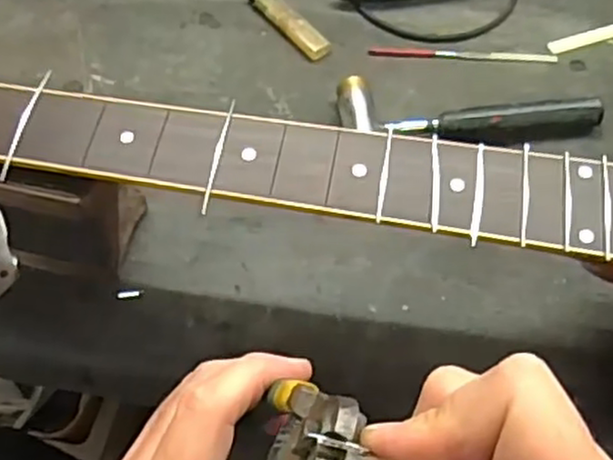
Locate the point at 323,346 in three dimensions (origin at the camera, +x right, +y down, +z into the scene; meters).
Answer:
(0.010, 0.068, 0.416)

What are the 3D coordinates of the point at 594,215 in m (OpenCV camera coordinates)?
(0.138, -0.007, 0.337)

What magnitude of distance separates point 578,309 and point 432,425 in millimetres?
268

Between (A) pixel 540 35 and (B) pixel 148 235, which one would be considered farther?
(A) pixel 540 35

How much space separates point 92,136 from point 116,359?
131mm

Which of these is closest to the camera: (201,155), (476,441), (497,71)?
(476,441)

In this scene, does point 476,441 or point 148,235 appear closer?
point 476,441

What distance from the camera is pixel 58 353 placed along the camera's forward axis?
1.375 ft

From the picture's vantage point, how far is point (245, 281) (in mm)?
438

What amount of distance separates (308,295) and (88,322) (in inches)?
5.08

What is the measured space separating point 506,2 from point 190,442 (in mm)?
442

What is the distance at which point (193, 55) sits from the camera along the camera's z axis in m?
0.533

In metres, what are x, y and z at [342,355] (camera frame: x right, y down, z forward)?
(0.021, 0.073, 0.415)

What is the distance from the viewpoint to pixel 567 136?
49.0 cm

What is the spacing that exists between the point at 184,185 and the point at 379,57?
0.236 metres

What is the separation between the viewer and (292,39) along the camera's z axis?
534mm

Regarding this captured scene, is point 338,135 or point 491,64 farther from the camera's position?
point 491,64

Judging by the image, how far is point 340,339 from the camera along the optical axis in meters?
0.419

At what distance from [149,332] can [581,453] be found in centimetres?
29.4

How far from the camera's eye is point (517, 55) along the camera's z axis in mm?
535

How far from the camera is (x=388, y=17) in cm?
55.5

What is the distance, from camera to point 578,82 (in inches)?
20.40

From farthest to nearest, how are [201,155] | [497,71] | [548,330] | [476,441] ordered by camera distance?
[497,71] > [548,330] > [201,155] > [476,441]
